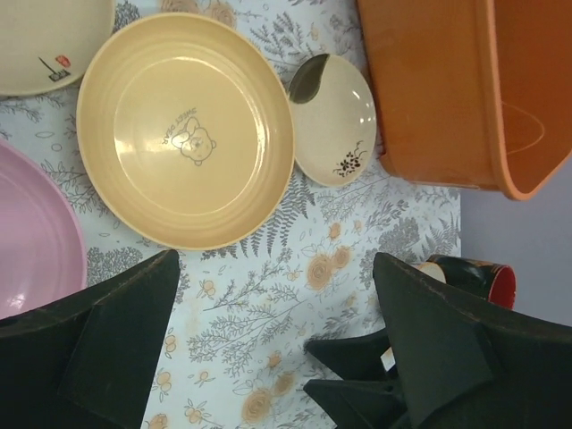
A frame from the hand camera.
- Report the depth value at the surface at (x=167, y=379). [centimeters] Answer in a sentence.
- The camera is separated from the surface at (x=167, y=379) by 33.0 cm.
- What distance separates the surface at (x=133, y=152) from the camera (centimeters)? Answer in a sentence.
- The range from the camera to the surface at (x=133, y=152) is 29.1 cm.
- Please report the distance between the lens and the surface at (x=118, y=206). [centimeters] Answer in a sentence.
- From the viewpoint of this photo, the surface at (x=118, y=206) is 26.8 cm away.
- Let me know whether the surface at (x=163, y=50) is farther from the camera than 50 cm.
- No.
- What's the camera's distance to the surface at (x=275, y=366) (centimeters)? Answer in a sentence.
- Measured from the camera, the surface at (x=275, y=366) is 41.2 cm away.
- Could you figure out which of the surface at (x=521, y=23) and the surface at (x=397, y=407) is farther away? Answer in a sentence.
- Measured from the camera, the farther of the surface at (x=521, y=23) and the surface at (x=397, y=407) is the surface at (x=521, y=23).
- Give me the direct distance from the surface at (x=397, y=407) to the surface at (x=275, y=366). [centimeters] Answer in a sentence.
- Between the surface at (x=397, y=407) and the surface at (x=275, y=366), the distance is 14.4 cm.
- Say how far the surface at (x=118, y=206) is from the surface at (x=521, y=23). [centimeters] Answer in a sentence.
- The vector from the surface at (x=118, y=206) to the surface at (x=521, y=23) has a length of 59.5 cm.
